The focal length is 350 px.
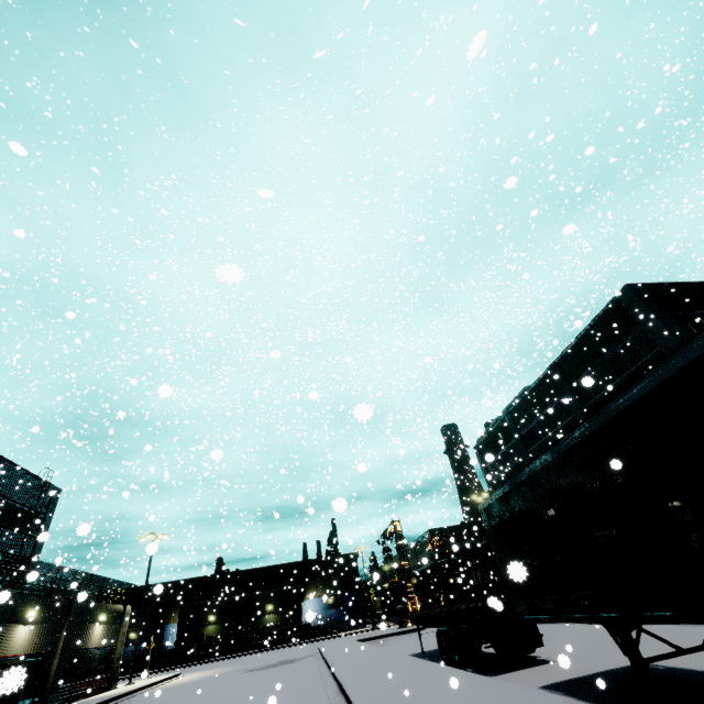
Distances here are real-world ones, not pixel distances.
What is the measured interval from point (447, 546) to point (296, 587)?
23987mm

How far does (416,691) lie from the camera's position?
7473 millimetres

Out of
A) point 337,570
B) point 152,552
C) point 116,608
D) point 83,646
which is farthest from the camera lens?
point 337,570

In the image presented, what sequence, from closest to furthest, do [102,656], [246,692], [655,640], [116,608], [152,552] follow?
[152,552] → [655,640] → [246,692] → [102,656] → [116,608]

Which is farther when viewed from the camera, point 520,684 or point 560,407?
point 560,407

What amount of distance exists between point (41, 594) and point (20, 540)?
13855 millimetres

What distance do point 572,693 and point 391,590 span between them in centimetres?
6692

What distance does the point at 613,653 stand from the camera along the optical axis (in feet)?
32.7

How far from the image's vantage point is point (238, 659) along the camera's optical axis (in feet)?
127

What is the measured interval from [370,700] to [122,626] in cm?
2967

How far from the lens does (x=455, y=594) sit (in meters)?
48.9

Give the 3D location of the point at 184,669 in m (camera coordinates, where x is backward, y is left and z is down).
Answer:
(-39.25, 18.71, 35.39)

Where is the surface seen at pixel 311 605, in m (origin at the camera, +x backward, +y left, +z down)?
(-58.16, 6.63, 41.89)

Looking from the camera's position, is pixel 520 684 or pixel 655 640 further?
pixel 655 640

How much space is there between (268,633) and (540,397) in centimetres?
4878

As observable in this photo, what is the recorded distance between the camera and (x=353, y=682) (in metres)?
9.68

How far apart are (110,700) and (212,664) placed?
23.7 meters

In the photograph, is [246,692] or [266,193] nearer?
[266,193]

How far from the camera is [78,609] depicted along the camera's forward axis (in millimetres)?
21594

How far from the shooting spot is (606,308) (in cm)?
2297

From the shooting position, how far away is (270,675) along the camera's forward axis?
59.0 ft

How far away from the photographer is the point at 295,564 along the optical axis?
60562 millimetres

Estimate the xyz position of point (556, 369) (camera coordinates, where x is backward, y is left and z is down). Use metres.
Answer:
(-27.44, -15.91, 1.33)
